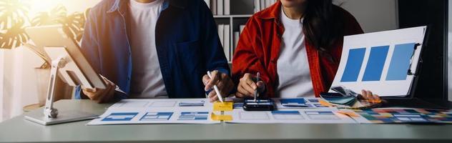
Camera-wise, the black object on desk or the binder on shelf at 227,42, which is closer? That's the black object on desk.
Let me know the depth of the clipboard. Maybe 1.59 m.
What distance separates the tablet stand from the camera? About 1.41 m from the camera.
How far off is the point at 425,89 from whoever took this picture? Close to 3.16 m.
